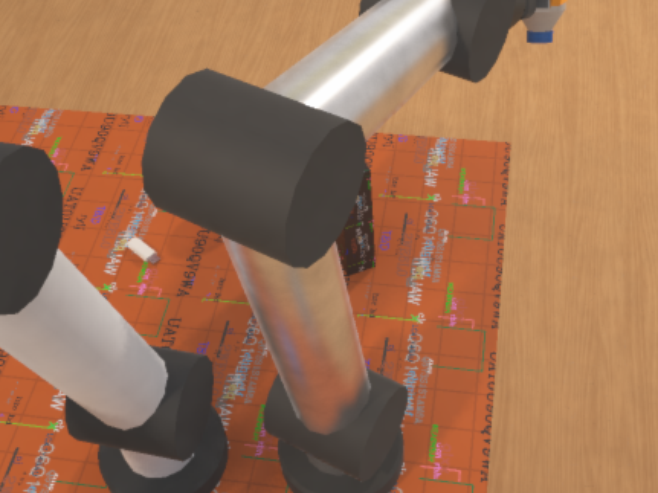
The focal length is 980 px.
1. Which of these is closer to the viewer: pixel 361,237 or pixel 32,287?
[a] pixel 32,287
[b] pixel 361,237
a
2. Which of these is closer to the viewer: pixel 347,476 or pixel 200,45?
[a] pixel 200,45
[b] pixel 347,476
b
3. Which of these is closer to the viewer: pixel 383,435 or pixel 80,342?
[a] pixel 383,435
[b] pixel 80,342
b
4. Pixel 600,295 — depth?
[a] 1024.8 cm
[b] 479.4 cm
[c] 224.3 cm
c
